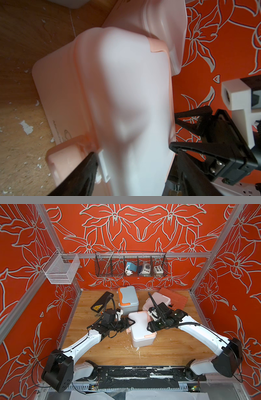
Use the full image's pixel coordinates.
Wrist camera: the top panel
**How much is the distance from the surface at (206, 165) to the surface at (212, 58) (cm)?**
Just about 60.3 centimetres.

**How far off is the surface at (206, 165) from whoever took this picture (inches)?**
6.3 inches or so.

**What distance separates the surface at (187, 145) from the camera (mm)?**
Estimated at 159 millimetres.

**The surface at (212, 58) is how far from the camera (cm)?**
Around 56.5 centimetres.

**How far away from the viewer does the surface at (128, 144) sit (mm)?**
The surface at (128, 144) sits about 97 millimetres away.

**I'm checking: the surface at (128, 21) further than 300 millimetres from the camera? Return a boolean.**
False

